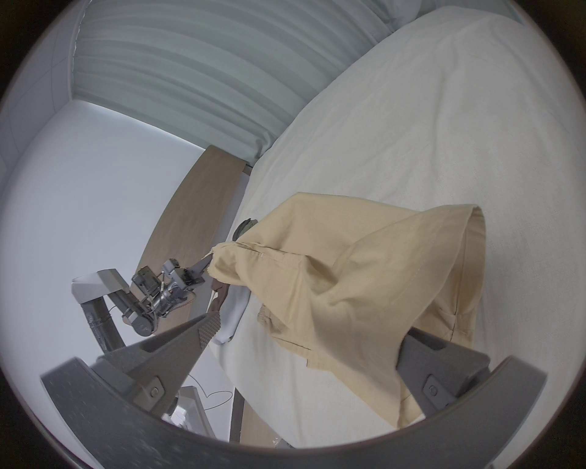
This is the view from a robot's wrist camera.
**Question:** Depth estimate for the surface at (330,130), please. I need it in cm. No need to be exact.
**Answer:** 43 cm

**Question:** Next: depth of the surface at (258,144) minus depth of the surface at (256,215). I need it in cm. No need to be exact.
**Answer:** 53 cm

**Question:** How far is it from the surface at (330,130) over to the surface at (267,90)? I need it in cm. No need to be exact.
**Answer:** 81 cm

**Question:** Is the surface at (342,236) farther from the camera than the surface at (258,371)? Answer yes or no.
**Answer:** no

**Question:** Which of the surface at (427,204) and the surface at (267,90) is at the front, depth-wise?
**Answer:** the surface at (427,204)

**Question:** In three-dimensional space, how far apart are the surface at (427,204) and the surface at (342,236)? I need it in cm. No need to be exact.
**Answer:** 11 cm

